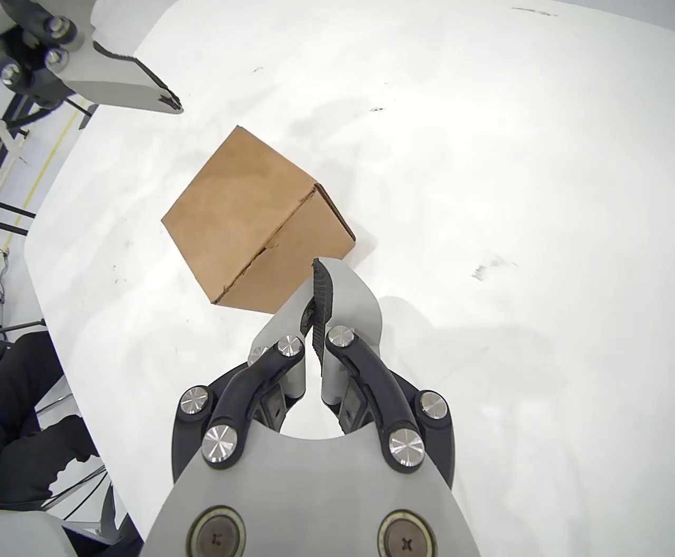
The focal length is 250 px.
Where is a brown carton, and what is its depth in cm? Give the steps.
Position in the image: (249, 227)
Edges: (192, 271), (309, 176)
Apparent span = √((309 - 192)² + (271 - 176)²) = 151 px
Actual span ≈ 8.2 cm
Distance from the camera = focal length × actual span / apparent span = 250 × 8.2 / 151 = 13.6 cm
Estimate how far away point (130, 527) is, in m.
0.56
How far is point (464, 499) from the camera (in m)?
0.13
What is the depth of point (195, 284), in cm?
24.8
